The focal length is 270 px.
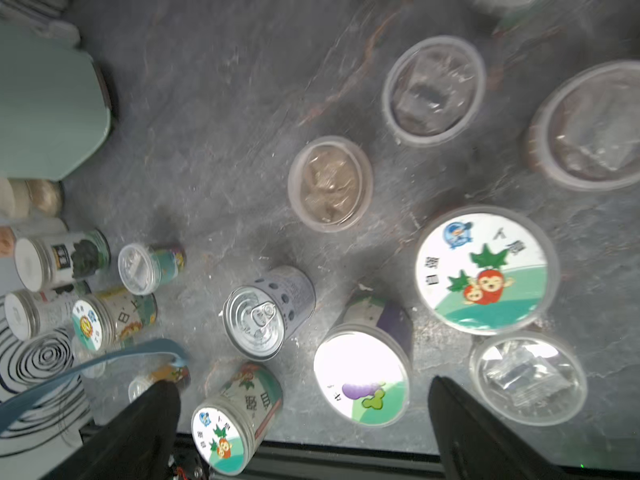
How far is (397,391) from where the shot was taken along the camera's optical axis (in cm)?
22.1

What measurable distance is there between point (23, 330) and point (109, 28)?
49.0 cm

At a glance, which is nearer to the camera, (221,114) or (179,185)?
(221,114)

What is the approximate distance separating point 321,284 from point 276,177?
0.436ft

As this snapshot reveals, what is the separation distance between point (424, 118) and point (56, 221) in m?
0.669

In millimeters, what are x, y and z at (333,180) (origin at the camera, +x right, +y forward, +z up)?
(10, 238, 49)

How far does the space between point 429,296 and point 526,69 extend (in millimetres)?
193

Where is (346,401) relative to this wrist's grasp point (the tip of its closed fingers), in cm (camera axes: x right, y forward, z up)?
(2.8, 14.4, -8.3)

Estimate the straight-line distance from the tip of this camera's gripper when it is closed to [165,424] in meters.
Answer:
0.046

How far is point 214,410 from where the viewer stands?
11.97 inches

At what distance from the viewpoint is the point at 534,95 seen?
23.1 cm

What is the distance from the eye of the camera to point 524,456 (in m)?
0.064

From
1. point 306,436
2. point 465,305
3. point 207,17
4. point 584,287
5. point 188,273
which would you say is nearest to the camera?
point 465,305

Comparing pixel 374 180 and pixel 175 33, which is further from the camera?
pixel 175 33

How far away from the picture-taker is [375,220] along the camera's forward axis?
292 mm

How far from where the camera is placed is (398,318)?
0.891ft

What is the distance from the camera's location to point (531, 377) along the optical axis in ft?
0.684

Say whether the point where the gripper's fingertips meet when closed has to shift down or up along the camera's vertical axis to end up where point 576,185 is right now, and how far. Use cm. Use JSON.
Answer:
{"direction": "up", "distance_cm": 8.3}

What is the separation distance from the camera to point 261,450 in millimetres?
395

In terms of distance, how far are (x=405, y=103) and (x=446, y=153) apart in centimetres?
7.6

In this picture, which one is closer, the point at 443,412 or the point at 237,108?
the point at 443,412

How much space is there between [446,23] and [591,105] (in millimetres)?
134

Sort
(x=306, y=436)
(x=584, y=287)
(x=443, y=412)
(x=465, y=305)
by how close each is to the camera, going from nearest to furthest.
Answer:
(x=443, y=412) < (x=465, y=305) < (x=584, y=287) < (x=306, y=436)

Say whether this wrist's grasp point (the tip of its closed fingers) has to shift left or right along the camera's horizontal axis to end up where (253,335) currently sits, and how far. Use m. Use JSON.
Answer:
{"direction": "left", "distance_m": 0.063}

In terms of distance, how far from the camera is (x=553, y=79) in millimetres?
226

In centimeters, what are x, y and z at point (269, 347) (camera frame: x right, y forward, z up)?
(-5.1, 26.5, -10.0)

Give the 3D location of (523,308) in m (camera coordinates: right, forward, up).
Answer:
(0.129, 0.181, -0.041)
